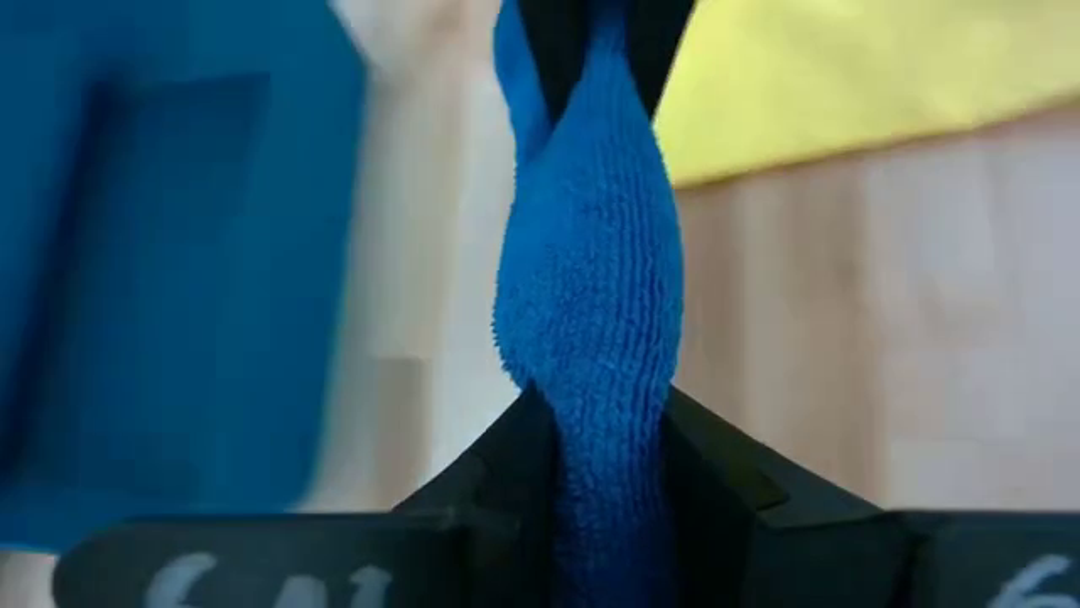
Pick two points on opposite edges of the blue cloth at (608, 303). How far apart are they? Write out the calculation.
Real size ≈ 3.7 cm
Opposite edges: (497, 303), (681, 304)
Size in pixels = sqrt((681 - 497)^2 + (304 - 303)^2) = 184 px
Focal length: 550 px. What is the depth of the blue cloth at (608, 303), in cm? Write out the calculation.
Distance = focal length * real size / size in pixels = 550 * 3.7 / 184 = 11.1 cm
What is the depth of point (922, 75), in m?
0.22
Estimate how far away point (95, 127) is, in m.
0.30
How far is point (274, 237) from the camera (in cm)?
22.2
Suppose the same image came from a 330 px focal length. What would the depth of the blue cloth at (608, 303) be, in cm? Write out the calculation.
Distance = focal length * real size / size in pixels = 330 * 3.7 / 184 = 6.6 cm
